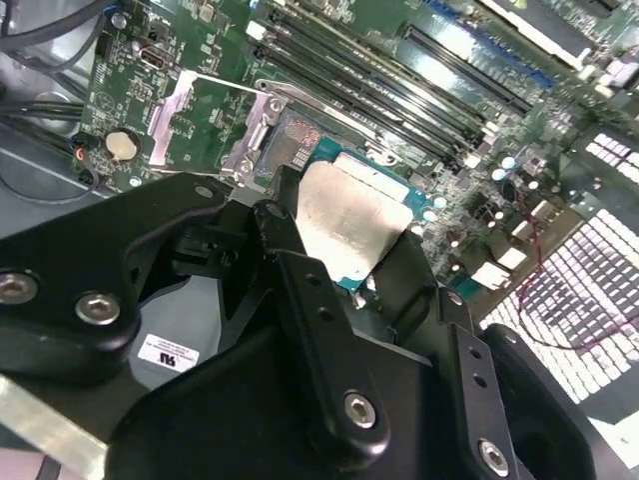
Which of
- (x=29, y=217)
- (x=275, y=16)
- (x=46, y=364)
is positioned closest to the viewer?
(x=46, y=364)

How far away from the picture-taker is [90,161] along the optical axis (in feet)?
0.895

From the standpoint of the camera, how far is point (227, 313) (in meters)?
0.106

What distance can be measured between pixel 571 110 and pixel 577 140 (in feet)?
0.067

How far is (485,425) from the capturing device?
0.241ft

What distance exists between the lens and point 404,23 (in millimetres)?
221

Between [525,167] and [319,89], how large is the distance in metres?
0.147

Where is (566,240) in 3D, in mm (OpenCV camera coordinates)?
(160, 2, 252)

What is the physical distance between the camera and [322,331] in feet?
0.244

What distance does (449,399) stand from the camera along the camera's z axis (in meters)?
0.080

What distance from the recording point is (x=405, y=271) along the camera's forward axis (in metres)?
0.141

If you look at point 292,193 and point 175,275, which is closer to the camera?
point 175,275

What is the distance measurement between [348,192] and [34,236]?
0.095 meters

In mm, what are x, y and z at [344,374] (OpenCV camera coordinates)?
(5, 23, 67)

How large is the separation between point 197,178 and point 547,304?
0.228 m

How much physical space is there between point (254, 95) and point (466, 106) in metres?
0.132

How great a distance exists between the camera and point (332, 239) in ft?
0.497

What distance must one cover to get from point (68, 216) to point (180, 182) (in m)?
0.033

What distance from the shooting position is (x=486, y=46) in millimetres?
226

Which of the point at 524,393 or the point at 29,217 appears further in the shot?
the point at 29,217

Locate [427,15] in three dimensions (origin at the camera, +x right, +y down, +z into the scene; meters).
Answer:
(0.061, -0.124, 0.219)

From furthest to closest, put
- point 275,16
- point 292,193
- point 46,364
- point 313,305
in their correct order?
point 275,16, point 292,193, point 313,305, point 46,364
